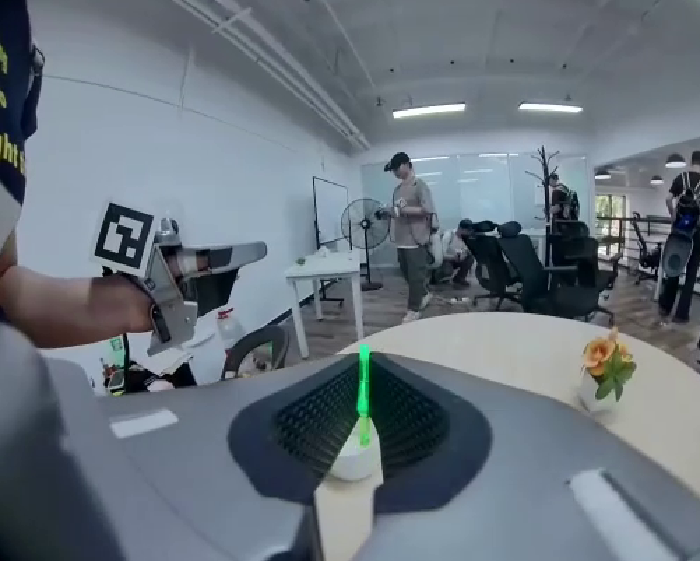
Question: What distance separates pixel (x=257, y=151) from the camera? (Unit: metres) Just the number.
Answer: 2.014

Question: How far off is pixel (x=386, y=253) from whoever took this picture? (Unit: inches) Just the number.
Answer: 188.5

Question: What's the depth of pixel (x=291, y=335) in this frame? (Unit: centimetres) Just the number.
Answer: 230.1

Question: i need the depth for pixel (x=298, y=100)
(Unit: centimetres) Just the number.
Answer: 249.9

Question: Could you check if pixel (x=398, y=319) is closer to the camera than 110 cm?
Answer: no

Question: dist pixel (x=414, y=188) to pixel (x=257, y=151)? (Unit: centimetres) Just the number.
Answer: 176.4

